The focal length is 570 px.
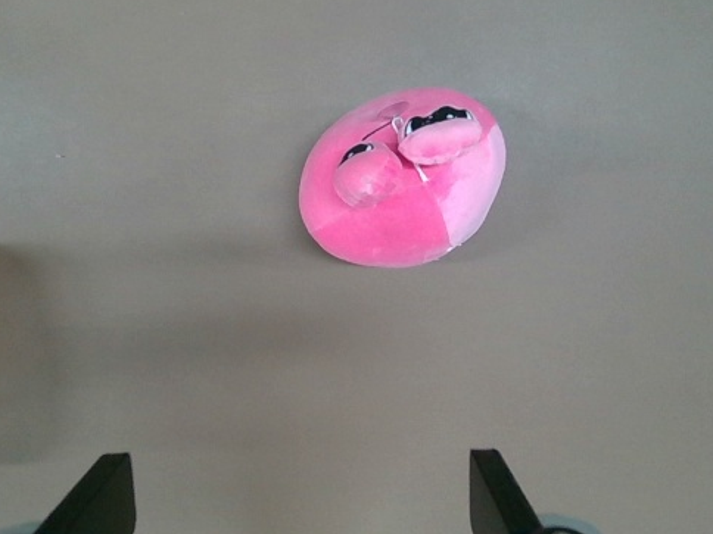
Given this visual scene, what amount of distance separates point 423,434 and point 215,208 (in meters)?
0.330

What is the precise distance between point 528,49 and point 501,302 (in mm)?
253

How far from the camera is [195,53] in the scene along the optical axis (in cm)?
55.9

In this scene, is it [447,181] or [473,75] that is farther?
[473,75]

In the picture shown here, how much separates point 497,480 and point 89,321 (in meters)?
0.582

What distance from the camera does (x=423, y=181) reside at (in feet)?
1.401

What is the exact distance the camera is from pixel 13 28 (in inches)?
22.01

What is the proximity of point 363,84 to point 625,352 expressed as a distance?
0.387 meters

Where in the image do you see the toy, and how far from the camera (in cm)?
[404, 183], 42.3 cm

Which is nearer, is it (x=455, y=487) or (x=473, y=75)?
(x=473, y=75)

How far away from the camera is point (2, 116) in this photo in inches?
22.68

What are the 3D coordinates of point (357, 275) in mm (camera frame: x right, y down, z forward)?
(0, 9, 596)

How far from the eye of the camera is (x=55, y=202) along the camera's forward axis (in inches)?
23.27

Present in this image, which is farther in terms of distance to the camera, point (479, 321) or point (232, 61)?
point (479, 321)

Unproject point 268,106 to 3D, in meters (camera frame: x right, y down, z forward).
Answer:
(-0.088, -0.162, 0.567)

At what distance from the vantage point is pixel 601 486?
63.2 cm

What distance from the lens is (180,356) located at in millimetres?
618

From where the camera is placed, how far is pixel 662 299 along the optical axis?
591mm
